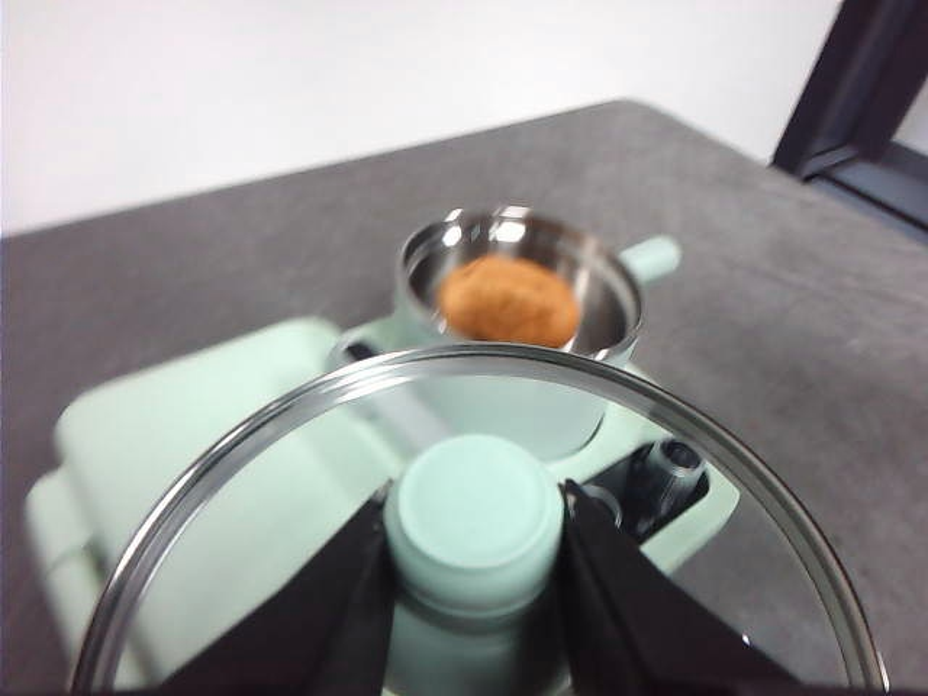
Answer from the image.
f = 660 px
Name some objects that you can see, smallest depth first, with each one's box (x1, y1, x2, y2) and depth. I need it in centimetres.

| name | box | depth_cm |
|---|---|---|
| mint green toy stove | [26, 318, 738, 686] | 34.5 |
| orange bread roll | [438, 255, 580, 348] | 41.5 |

